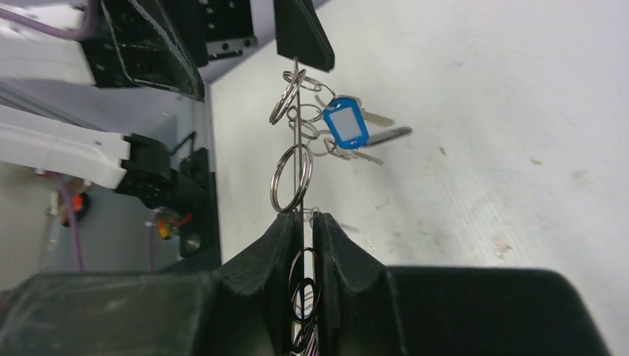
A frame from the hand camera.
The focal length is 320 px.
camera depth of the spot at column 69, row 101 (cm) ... 68.2
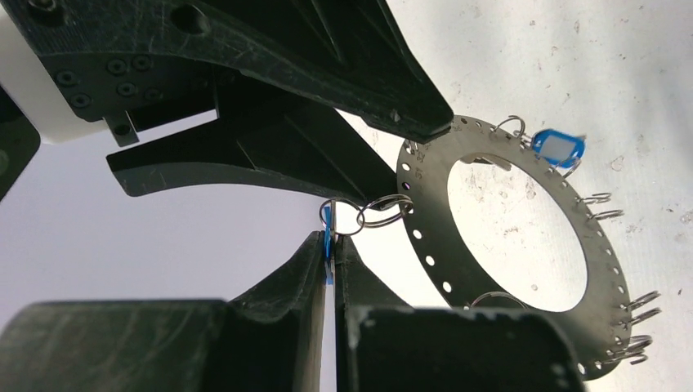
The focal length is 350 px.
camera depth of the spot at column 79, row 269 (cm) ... 59.2
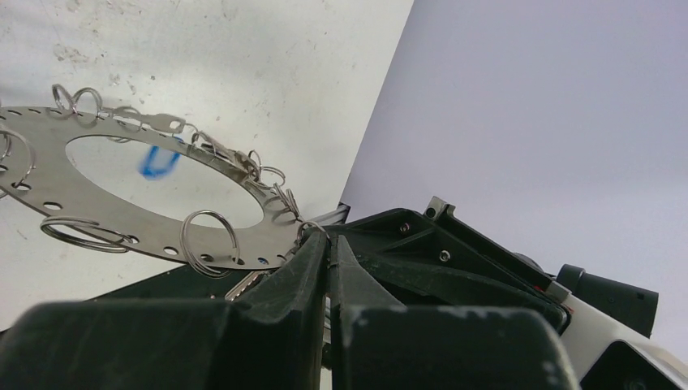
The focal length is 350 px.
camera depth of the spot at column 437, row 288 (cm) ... 17.1
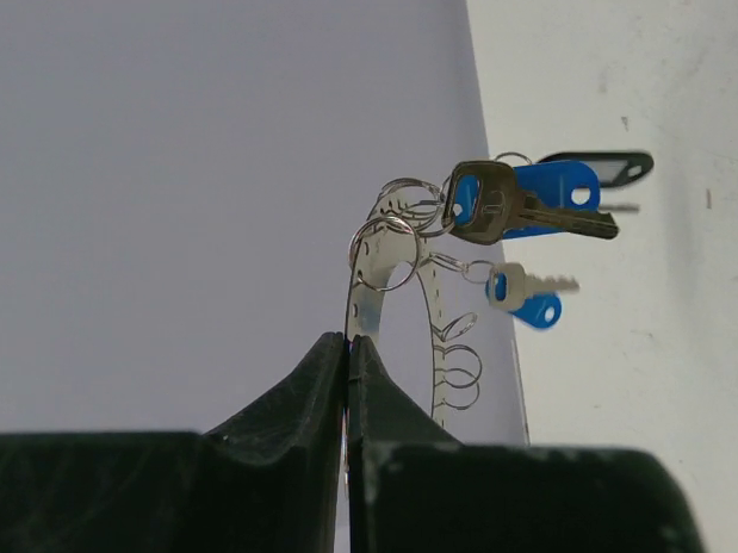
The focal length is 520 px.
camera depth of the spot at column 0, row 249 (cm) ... 60.6
